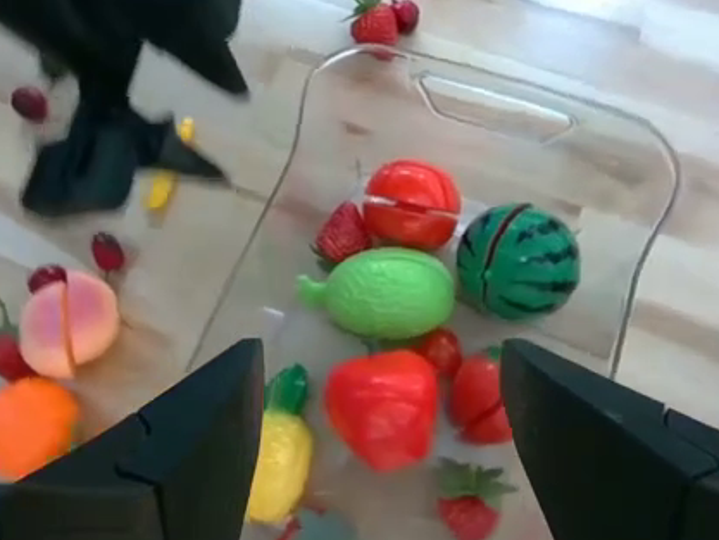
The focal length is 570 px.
If the green fruit at pixel 383,292 is pushed straight away from the watermelon, which way does the green fruit at pixel 383,292 slide in the image, right or left?
Answer:
left
If the watermelon were moved to the other side of the tomato at pixel 411,200, which way would it travel in the picture, right or left?
Answer:
left
